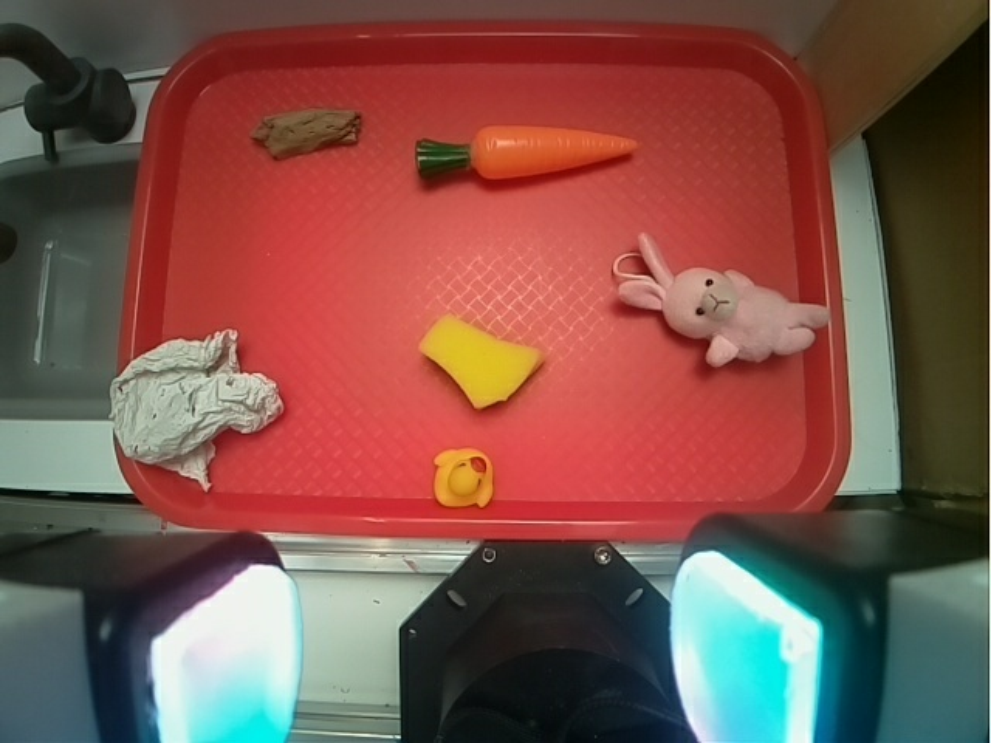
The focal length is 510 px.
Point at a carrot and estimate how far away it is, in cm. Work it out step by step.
Location: (500, 150)
Endpoints: (417, 152), (629, 152)
Span in pixels = 629 - 417 = 212 px
True span ≈ 14.6 cm
Depth = focal length × true span / span in pixels = 510 × 14.6 / 212 = 35.1 cm
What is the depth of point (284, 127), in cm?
35.8
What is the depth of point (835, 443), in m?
0.311
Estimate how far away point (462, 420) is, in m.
0.339
